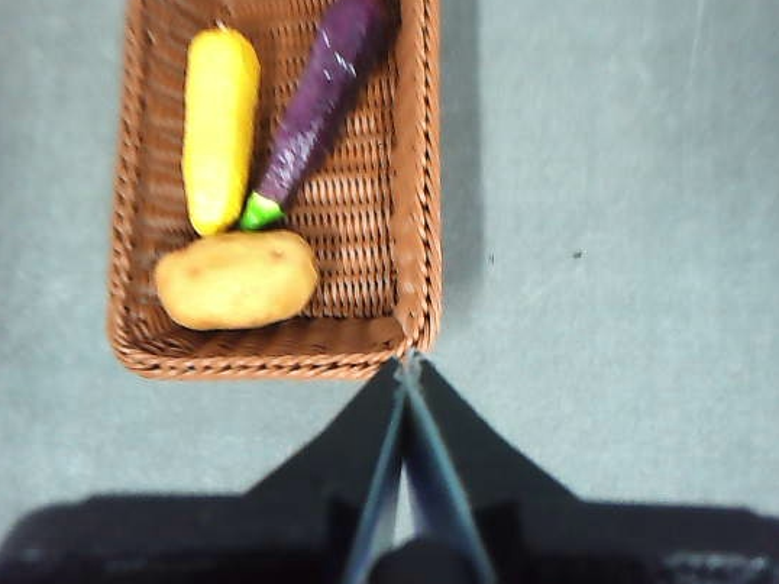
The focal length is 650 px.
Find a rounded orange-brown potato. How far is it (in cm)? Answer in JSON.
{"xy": [236, 280], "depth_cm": 35.9}
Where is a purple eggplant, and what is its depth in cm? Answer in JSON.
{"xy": [349, 45], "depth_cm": 38.6}
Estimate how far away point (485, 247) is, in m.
0.415
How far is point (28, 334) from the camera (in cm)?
44.8
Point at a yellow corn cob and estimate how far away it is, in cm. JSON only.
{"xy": [223, 67], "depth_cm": 39.7}
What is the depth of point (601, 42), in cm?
42.3
